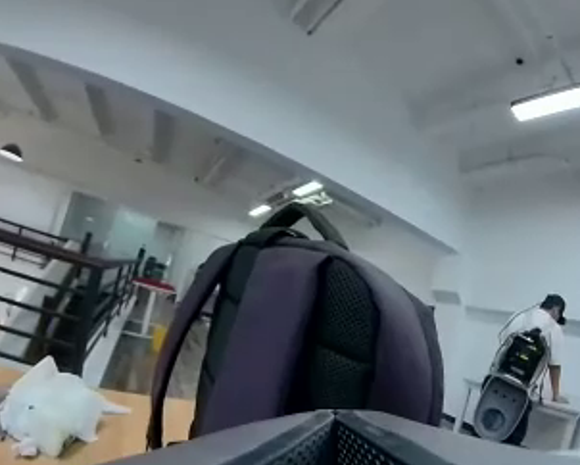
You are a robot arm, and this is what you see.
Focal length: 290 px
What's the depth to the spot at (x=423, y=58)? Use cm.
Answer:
Close to 239.8 cm.
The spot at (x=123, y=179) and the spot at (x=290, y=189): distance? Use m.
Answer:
roughly 2.894 m
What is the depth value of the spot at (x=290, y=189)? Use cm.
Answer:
481.3 cm or so.
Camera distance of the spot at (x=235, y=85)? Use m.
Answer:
About 2.218 m from the camera.
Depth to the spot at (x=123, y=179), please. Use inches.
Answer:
I'd say 190.0 in.
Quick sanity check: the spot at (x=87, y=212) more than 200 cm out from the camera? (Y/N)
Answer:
Y
